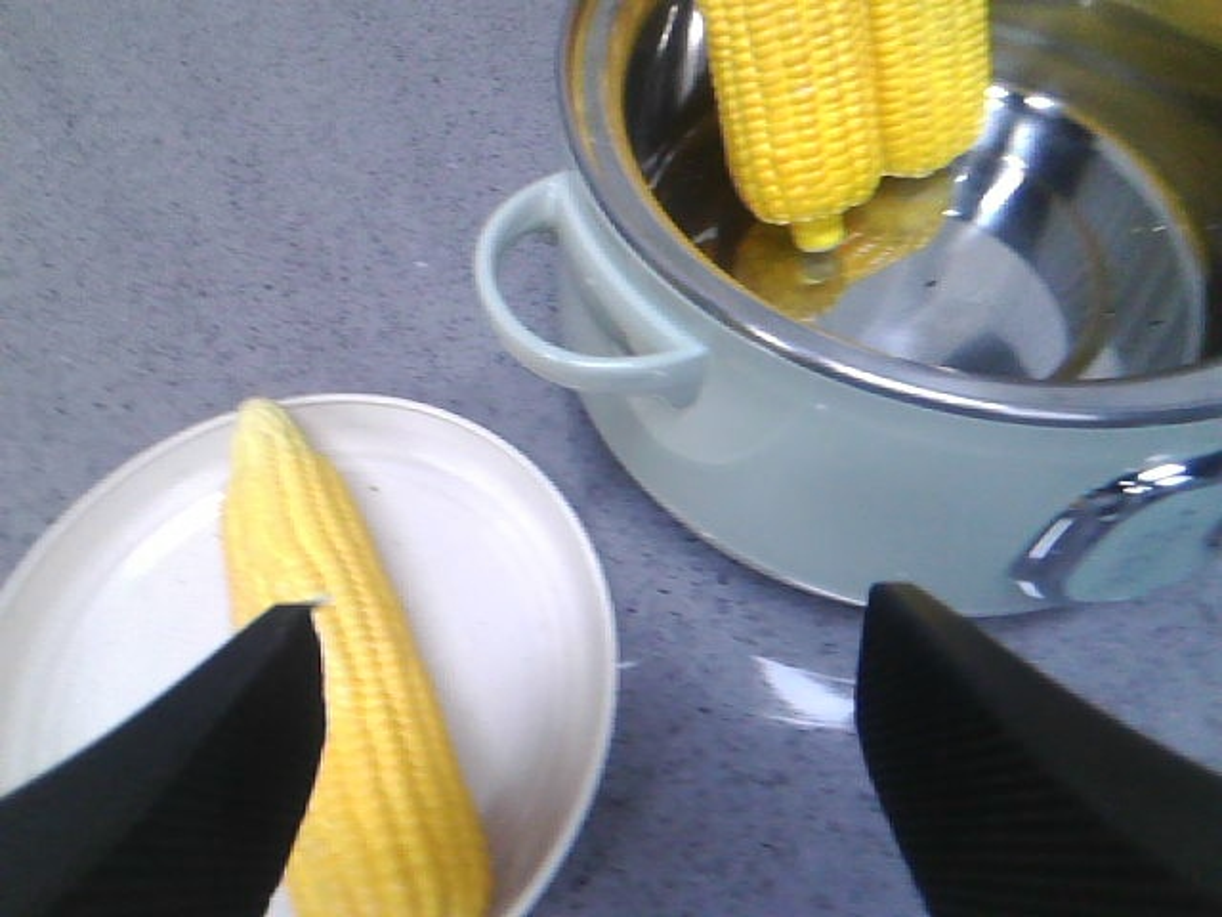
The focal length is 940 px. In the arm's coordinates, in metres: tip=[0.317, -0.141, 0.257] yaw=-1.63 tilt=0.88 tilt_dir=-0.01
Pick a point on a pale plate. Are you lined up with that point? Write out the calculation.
Pale plate: at (111, 606)
Going straight down, the gripper lands at: (610, 824)
Error right in the picture ≈ -0.165 m
Error up in the picture ≈ 0.066 m
Picture right, in the arm's axes = (cos(yaw), sin(yaw)) = (cos(-1.63), sin(-1.63)) = (-0.059, -0.998)
Picture up, in the arm's axes = (-sin(yaw), cos(yaw)) = (0.998, -0.059)
Move = error right · picture right + error up · picture up = -0.165 · (-0.059, -0.998) + 0.066 · (0.998, -0.059) = (0.076, 0.161) m
Goal = tip + move = (0.317, -0.141) + (0.076, 0.161) = (0.393, 0.020) m
Length of the move = √(0.076² + 0.161²) = 0.178 m
Lined up (within 0.02 m)? 0.178 ≥ 0.02, so no
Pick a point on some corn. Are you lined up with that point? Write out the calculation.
Corn: at (787, 62)
Going straight down, the gripper lands at: (610, 824)
Error right in the picture ≈ 0.055 m
Error up in the picture ≈ 0.200 m
Picture right, in the arm's axes = (cos(yaw), sin(yaw)) = (cos(-1.63), sin(-1.63)) = (-0.059, -0.998)
Picture up, in the arm's axes = (-sin(yaw), cos(yaw)) = (0.998, -0.059)
Move = error right · picture right + error up · picture up = 0.055 · (-0.059, -0.998) + 0.200 · (0.998, -0.059) = (0.196, -0.067) m
Goal = tip + move = (0.317, -0.141) + (0.196, -0.067) = (0.513, -0.208) m
Length of the move = √(0.196² + (-0.067)²) = 0.207 m
Lined up (within 0.02 m)? 0.207 ≥ 0.02, so no
